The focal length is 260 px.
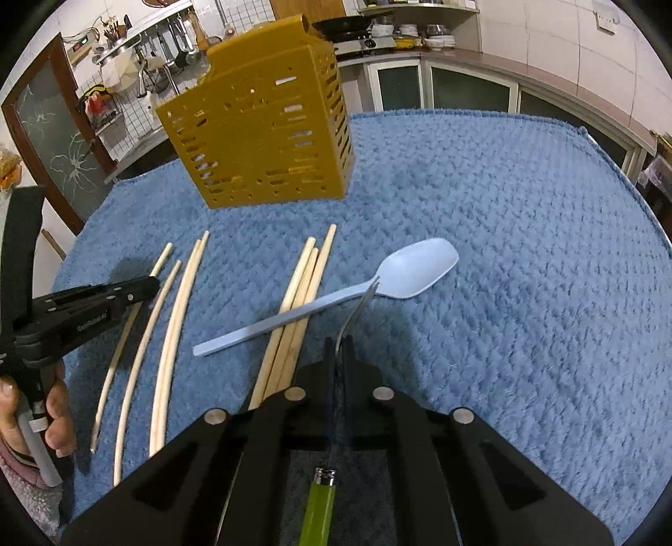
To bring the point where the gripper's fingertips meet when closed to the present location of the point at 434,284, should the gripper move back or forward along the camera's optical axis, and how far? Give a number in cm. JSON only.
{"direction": "forward", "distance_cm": 2.7}

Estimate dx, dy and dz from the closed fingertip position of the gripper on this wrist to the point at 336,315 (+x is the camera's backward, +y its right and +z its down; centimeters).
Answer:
(-2.6, -0.1, -1.3)

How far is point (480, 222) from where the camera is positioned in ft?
0.575

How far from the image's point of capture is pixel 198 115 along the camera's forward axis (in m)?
0.168

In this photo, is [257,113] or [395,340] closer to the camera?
[395,340]

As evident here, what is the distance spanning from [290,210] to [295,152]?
5.3 centimetres

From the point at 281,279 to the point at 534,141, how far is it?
14.38 inches

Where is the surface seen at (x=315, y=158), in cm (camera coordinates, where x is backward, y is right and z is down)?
(-19.5, -1.7, -9.6)

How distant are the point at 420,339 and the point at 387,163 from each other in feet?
0.596

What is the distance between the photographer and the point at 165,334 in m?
0.175

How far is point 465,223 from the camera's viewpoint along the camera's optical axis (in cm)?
17.8

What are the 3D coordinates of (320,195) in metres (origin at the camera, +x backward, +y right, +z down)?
(-0.222, -0.014, -0.072)

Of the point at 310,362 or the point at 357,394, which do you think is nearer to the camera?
the point at 357,394

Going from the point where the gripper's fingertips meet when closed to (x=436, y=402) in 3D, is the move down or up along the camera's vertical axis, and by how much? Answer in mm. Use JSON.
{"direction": "down", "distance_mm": 30}

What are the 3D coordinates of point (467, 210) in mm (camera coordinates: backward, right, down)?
(-185, 105, -53)

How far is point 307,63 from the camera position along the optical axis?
0.138 m

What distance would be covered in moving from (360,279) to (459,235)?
81 millimetres

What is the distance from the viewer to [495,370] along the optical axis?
0.118m

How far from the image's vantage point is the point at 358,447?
65 millimetres

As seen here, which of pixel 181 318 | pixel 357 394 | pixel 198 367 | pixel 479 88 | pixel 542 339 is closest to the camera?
pixel 357 394

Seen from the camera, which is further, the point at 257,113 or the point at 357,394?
the point at 257,113

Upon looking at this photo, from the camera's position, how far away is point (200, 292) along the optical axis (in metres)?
0.189

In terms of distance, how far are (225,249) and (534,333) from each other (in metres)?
0.243

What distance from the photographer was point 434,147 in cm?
24.9

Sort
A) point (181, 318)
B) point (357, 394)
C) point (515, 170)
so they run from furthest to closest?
point (515, 170) > point (181, 318) > point (357, 394)

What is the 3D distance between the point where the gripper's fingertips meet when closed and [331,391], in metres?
0.045

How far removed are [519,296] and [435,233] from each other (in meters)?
0.075
